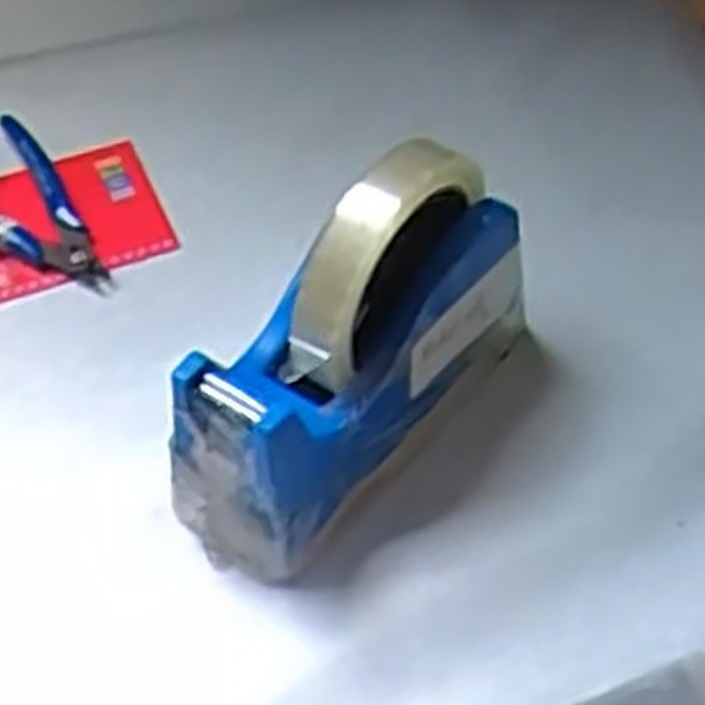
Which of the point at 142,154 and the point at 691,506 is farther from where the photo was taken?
the point at 142,154

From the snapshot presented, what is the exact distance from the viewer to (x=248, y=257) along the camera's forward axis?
1.906 ft

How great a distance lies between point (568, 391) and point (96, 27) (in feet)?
1.060

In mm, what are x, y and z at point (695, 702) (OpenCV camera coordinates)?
(119, 121, 441)

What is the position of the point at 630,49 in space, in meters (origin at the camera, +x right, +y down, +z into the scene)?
(0.146, -0.158, 0.668)

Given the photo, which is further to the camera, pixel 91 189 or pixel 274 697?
pixel 91 189

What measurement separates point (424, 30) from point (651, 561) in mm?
322

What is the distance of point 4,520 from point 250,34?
0.291m

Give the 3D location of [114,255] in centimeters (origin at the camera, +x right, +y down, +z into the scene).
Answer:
(-10.8, -4.4, 57.9)

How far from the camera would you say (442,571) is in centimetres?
48.3

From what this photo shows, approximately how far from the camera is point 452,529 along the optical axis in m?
0.496

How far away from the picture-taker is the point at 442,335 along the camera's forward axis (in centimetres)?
48.8

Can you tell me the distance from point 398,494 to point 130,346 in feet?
0.443

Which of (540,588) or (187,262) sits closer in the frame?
(540,588)

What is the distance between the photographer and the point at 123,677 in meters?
0.462

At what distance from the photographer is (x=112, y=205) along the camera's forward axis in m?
0.601

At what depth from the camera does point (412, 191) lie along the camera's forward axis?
441 mm

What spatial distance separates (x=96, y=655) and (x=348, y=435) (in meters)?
0.125

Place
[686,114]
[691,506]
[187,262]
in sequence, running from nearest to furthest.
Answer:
[691,506], [187,262], [686,114]

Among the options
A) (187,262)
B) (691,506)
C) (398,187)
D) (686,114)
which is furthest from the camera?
(686,114)

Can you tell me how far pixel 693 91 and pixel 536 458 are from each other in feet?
0.786

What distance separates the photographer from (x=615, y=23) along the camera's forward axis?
68.2 centimetres

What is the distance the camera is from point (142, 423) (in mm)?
527
